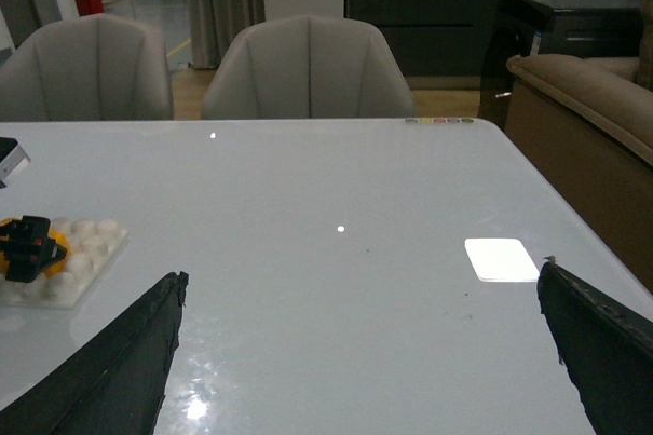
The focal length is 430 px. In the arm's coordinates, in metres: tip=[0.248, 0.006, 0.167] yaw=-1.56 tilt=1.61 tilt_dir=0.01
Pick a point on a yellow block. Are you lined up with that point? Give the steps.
Yellow block: pixel (59, 253)
Where the gripper would land if lowered straight down: below the picture
Error right in the picture ≈ -0.278 m
Error up in the picture ≈ 0.287 m
Picture right, in the arm's axes = (cos(yaw), sin(yaw)) = (cos(-1.56), sin(-1.56)) = (0.011, -1.000)
Picture up, in the arm's axes = (-sin(yaw), cos(yaw)) = (1.000, 0.011)
Move = error right × picture right + error up × picture up = -0.278 × (0.011, -1.000) + 0.287 × (1.000, 0.011) = (0.284, 0.281) m
Goal = tip + move = (0.248, 0.006) + (0.284, 0.281) = (0.532, 0.287) m
Length of the move = √(0.284² + 0.281²) = 0.400 m
Lined up (within 0.02 m)? 0.400 ≥ 0.02, so no
